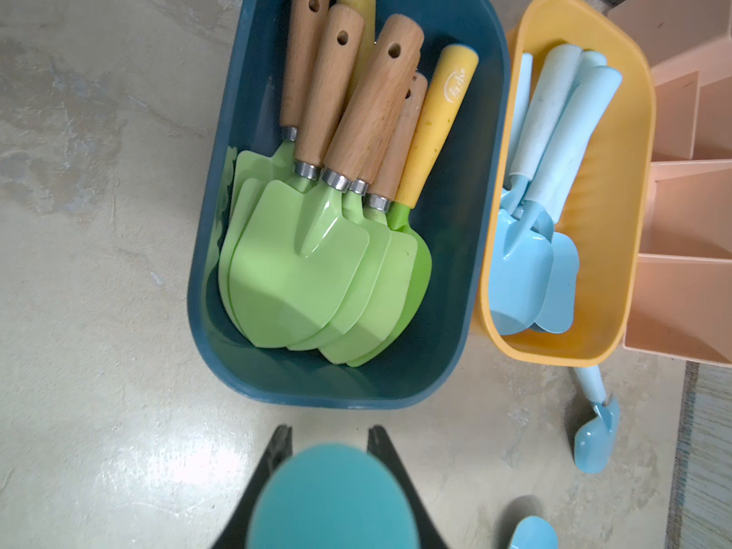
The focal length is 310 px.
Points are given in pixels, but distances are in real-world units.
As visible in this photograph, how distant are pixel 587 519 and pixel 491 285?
0.340 meters

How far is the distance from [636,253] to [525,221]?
4.06 inches

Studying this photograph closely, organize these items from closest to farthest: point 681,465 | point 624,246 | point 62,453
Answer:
point 62,453 < point 624,246 < point 681,465

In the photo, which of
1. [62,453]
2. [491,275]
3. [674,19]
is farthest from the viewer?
[674,19]

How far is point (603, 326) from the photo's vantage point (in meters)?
0.290

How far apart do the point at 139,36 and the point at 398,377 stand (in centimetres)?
25.1

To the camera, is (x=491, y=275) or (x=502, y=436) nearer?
(x=491, y=275)

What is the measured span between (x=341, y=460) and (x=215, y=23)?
23.8 cm

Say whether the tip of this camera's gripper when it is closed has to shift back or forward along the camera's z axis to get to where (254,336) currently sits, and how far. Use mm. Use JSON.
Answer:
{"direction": "forward", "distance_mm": 91}

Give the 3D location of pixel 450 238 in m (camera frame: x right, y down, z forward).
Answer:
(0.057, -0.024, 0.220)

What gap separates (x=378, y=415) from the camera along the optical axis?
0.253 metres

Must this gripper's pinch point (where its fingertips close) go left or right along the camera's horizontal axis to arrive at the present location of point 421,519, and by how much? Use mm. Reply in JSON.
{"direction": "right", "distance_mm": 21}

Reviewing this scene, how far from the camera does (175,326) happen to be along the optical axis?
0.184m

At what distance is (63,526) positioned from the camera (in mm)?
162

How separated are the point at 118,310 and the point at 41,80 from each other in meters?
0.125

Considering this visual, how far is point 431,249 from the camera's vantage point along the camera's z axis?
0.234 m

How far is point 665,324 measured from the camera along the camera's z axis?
13.80 inches

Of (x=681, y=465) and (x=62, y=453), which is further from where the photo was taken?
(x=681, y=465)

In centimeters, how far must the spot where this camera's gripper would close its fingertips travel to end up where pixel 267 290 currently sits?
11.2

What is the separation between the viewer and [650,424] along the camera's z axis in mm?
448

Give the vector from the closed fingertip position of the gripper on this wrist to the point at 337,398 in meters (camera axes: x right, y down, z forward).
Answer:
(-0.006, 0.014, 0.070)

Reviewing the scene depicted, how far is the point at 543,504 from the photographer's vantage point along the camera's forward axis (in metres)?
0.356

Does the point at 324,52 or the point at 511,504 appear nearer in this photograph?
the point at 324,52

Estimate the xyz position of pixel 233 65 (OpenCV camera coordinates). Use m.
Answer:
(-0.061, -0.090, 0.133)

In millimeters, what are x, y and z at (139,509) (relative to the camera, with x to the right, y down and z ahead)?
(-140, 136, 179)

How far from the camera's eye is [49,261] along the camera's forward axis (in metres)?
0.154

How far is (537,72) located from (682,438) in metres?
0.532
